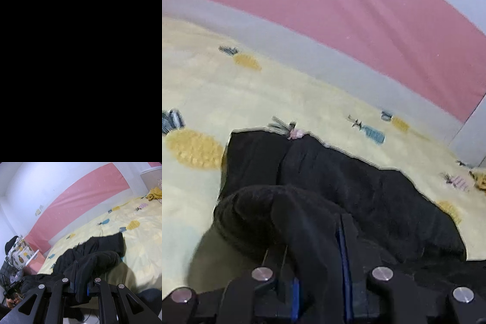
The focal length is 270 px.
Estimate the distance between the camera and point x=412, y=78.
A: 1143 mm
B: 627 mm
Answer:
A
Need depth of point x=463, y=130 from the camera.
A: 2425 mm
B: 4380 mm
C: 1343 mm
D: 7912 mm
Answer:
C
Between point x=183, y=97 and point x=191, y=211, which is at greater depth?
A: point x=191, y=211
B: point x=183, y=97
Answer:
B
In this picture, how far from the camera is point x=275, y=309?
A: 119 mm
B: 201 mm
C: 70 mm
D: 340 mm
Answer:
C
